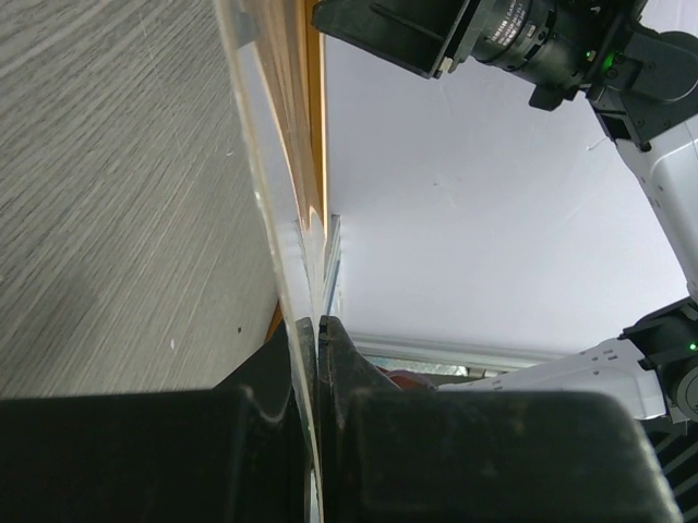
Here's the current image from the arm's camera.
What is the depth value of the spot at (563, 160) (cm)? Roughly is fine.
About 58 cm.
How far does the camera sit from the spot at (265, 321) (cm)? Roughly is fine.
Roughly 32 cm from the viewpoint.
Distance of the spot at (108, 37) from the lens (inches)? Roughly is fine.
5 in, roughly.
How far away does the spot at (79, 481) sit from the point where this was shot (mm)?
About 30 mm from the camera.
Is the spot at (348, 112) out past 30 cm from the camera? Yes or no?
yes
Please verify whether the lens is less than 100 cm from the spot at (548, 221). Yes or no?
yes
